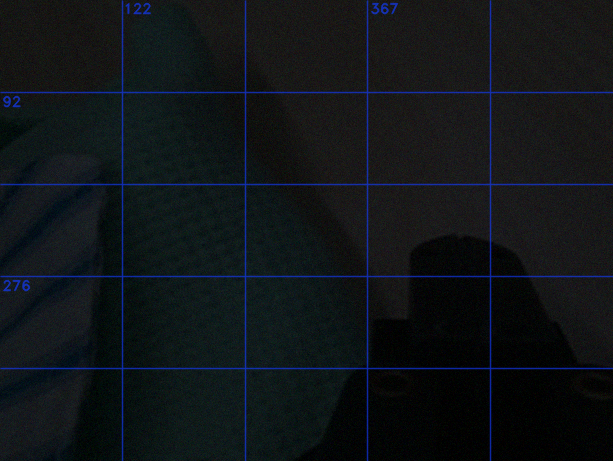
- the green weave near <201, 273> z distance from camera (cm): 9.1
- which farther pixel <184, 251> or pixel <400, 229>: pixel <400, 229>
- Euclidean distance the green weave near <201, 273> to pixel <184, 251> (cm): 0.4
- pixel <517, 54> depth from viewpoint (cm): 14.9
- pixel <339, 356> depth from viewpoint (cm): 8.6
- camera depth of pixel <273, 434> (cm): 8.0
